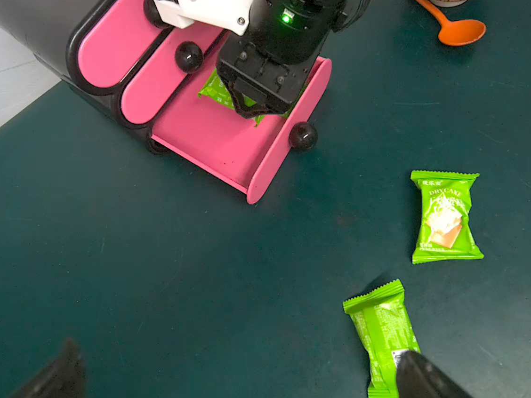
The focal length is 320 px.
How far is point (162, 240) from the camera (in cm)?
37.3
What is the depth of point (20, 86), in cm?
52.0
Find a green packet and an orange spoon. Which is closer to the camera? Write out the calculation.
Green packet: at (376, 310), depth ~ 26.7 cm
Orange spoon: at (464, 32), depth ~ 34.9 cm
Comparison: 26.7 < 34.9
Answer: green packet
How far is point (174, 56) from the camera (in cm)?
33.1
